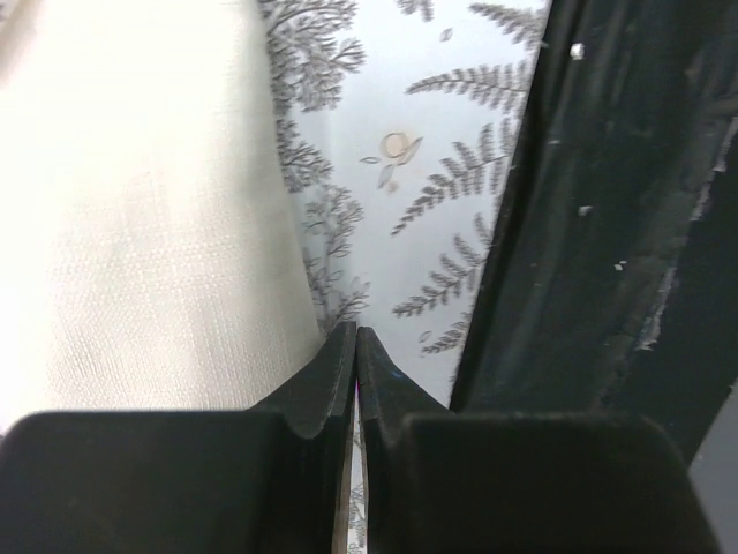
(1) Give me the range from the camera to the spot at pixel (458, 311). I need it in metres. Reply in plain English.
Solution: Along the camera's viewing axis, the spot at pixel (458, 311) is 0.161 metres out.
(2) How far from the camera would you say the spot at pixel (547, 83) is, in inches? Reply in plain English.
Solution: From the lens, the spot at pixel (547, 83) is about 5.4 inches away.
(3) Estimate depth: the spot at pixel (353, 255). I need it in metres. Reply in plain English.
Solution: The distance between the lens and the spot at pixel (353, 255) is 0.148 metres.
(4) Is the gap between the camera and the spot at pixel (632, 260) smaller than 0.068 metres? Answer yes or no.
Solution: no
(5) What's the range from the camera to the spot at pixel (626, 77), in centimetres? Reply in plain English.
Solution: Looking through the camera, the spot at pixel (626, 77) is about 13.9 centimetres away.
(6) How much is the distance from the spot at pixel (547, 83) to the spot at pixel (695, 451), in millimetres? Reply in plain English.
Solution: The vector from the spot at pixel (547, 83) to the spot at pixel (695, 451) has a length of 186 millimetres.
